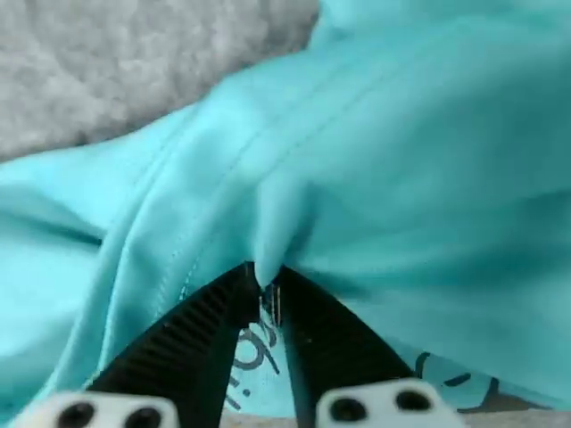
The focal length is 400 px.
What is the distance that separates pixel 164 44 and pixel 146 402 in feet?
0.257

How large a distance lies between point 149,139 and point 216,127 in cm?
1.8

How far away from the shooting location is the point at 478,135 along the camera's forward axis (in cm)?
9.7

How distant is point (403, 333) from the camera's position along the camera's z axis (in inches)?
4.87

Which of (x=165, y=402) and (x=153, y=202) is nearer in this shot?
(x=165, y=402)

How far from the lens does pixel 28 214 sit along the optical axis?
113 millimetres

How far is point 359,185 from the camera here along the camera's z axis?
104 millimetres

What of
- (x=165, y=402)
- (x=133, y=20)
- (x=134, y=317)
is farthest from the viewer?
(x=134, y=317)

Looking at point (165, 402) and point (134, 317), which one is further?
point (134, 317)

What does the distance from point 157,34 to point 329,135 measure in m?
0.047

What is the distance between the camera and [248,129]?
99mm

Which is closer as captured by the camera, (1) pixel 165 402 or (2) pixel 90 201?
(1) pixel 165 402

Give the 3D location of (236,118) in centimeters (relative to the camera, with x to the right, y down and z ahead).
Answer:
(-0.9, -2.2, 9.8)

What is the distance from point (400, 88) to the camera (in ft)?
0.303

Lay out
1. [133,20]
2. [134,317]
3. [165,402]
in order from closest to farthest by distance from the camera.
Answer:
[165,402] < [133,20] < [134,317]

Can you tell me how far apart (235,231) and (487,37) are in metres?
0.076

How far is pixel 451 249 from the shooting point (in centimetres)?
11.4

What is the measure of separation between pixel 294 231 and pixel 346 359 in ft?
0.121

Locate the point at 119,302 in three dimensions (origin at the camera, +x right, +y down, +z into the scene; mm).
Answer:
(-46, 28, 120)

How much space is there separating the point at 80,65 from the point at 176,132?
0.028 m

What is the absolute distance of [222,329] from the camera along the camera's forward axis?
102 mm

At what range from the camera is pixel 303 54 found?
0.311ft

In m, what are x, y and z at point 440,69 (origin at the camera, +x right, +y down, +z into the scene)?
(0.037, -0.031, 0.091)
